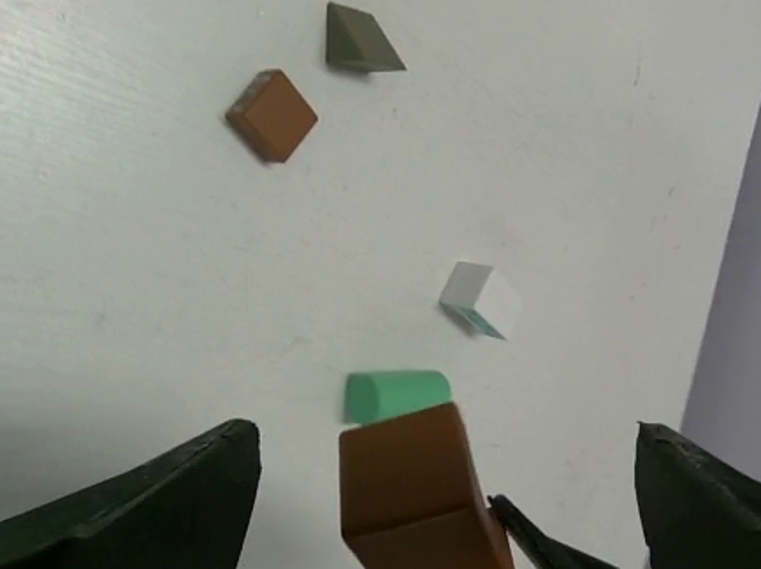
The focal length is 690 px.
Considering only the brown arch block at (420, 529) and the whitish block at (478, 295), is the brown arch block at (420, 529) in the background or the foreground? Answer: The foreground.
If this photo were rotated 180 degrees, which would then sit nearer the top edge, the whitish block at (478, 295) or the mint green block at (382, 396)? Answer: The mint green block.
